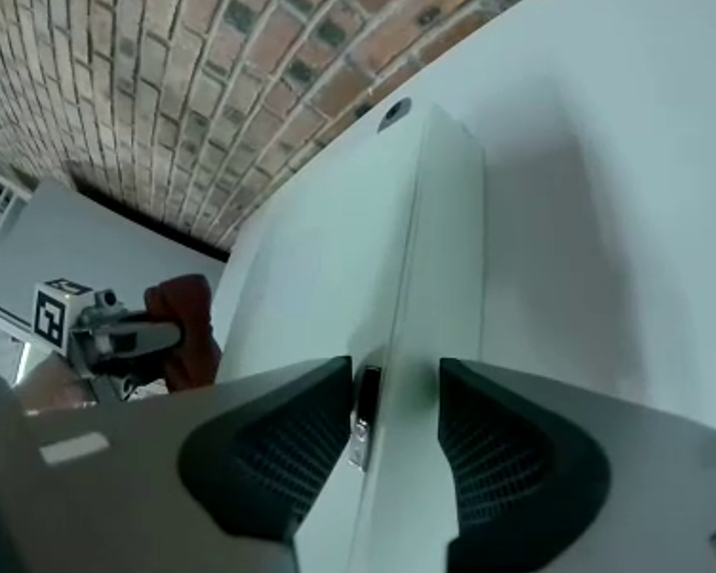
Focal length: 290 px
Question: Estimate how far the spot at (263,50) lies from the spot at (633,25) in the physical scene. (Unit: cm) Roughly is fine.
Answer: The estimated distance from the spot at (263,50) to the spot at (633,25) is 44 cm.

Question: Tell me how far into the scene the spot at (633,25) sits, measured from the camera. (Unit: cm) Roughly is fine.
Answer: The spot at (633,25) has a depth from the camera of 8 cm.

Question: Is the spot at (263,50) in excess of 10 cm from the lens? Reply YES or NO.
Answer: YES

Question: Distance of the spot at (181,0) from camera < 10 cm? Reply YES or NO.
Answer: NO

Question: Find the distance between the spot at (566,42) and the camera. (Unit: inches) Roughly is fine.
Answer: The spot at (566,42) sits 5 in from the camera.

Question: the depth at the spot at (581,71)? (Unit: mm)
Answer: From the lens, the spot at (581,71) is about 117 mm away.

